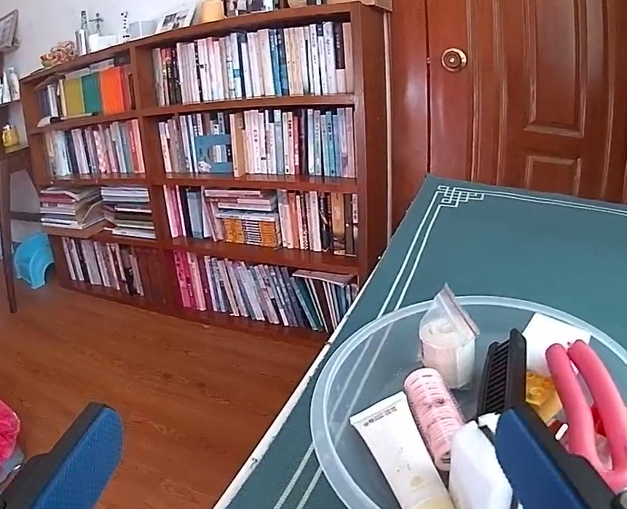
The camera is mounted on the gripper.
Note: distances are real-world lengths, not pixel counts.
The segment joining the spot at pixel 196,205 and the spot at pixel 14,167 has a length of 1053 mm.
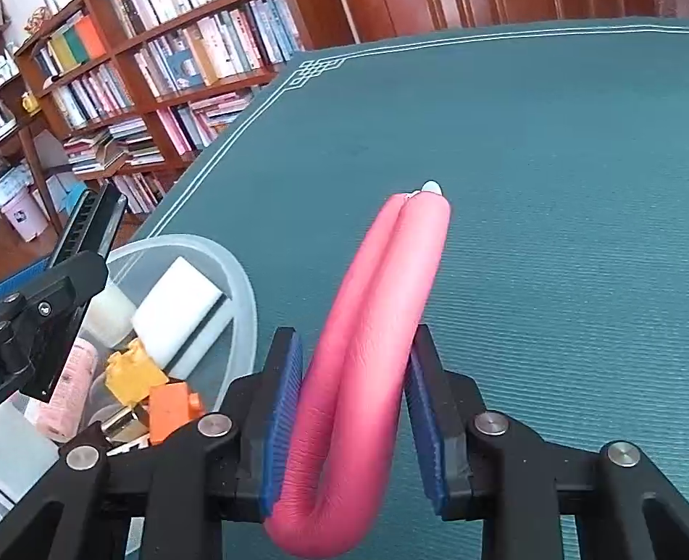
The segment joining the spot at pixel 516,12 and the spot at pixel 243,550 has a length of 1187 mm.
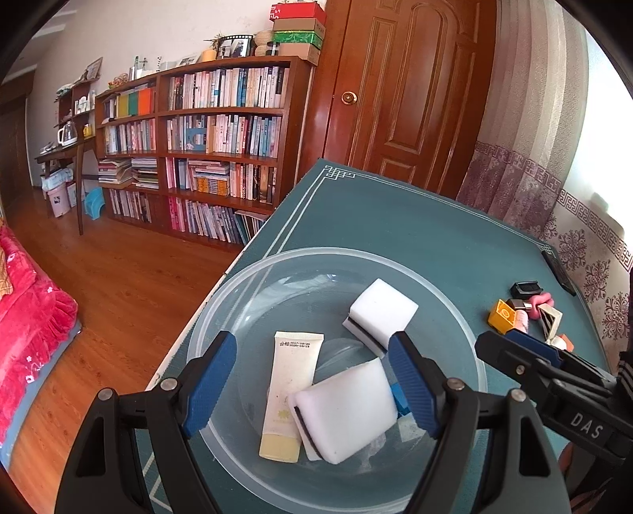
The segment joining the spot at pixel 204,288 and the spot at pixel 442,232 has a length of 1109 mm.
